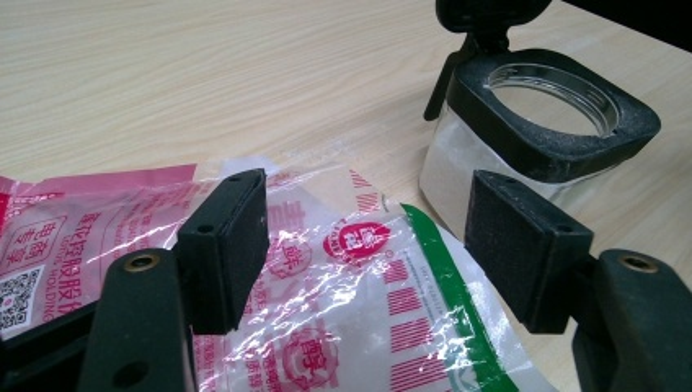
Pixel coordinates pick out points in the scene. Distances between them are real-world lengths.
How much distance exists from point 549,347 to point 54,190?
0.855 feet

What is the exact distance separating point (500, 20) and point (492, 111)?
2.76 inches

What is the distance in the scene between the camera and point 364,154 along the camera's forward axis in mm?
244

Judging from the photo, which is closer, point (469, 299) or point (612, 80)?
point (469, 299)

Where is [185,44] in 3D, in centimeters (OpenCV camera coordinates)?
(-14.6, -13.8, 32.0)

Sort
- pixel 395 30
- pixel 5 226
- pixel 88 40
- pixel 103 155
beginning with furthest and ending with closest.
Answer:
pixel 395 30
pixel 88 40
pixel 103 155
pixel 5 226

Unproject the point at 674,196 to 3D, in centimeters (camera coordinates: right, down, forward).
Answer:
(22.5, 0.0, 24.1)

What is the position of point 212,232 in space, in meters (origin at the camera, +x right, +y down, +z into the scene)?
(-0.027, 0.007, 0.071)

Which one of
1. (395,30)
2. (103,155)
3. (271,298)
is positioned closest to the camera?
(271,298)

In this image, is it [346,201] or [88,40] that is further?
[88,40]

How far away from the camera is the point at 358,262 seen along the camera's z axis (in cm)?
15.3

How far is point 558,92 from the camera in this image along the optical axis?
0.179 metres

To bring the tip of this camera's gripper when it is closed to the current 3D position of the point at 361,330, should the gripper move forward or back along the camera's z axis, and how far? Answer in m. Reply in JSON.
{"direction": "forward", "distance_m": 0.025}

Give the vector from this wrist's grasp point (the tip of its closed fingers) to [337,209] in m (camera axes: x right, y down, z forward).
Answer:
(-0.014, 0.004, 0.054)

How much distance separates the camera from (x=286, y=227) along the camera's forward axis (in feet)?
0.525

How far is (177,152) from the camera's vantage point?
232 millimetres

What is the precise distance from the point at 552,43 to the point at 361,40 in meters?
0.212

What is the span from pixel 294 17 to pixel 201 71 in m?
0.133

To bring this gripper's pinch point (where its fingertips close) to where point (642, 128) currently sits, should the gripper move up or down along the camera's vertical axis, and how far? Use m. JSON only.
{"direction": "up", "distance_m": 0.030}

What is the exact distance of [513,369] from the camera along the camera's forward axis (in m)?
0.132

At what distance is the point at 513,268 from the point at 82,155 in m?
0.255

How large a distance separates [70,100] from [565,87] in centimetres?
32.3

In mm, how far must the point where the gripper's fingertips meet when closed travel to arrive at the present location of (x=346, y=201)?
57

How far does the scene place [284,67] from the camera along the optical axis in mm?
308

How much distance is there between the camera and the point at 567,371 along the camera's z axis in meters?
0.161

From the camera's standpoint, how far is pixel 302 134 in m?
0.253
